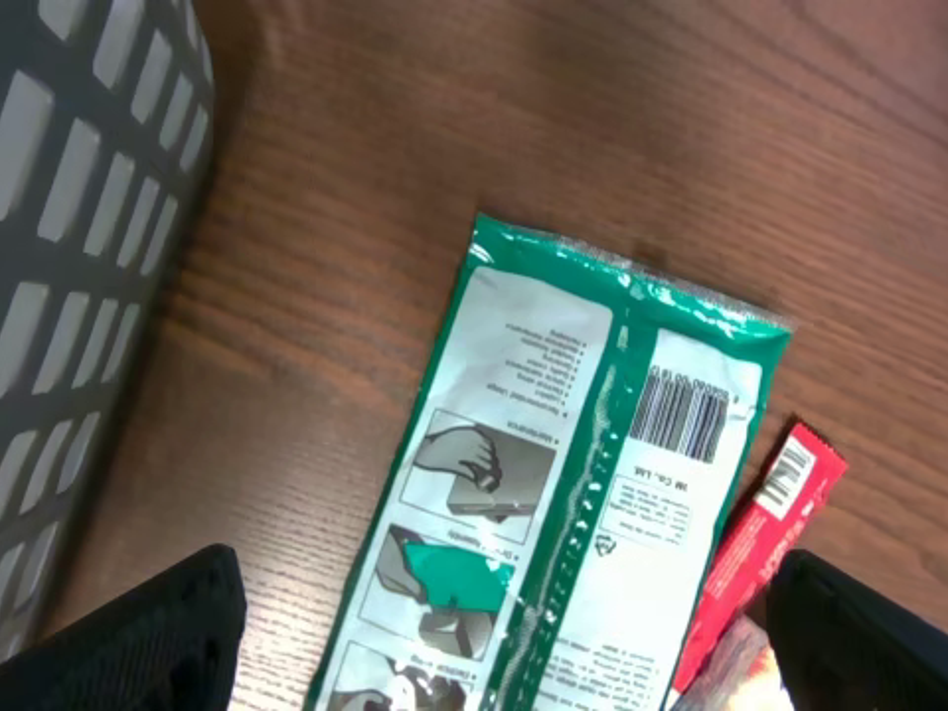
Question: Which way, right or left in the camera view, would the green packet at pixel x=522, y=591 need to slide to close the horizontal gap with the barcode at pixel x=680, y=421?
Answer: right

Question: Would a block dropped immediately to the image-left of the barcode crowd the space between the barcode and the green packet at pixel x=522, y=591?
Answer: yes

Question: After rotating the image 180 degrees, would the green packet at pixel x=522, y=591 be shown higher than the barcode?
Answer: yes

